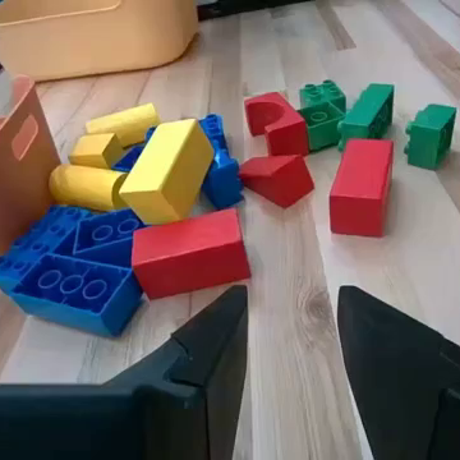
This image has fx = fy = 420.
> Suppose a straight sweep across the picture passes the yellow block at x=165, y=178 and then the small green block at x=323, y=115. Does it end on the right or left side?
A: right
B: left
A: right
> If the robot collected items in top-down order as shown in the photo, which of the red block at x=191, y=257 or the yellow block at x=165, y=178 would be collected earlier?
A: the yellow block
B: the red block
A: the yellow block
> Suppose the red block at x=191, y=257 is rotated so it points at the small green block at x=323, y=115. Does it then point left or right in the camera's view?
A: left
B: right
B: right
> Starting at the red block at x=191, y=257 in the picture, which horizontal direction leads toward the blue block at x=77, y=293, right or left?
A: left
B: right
A: left
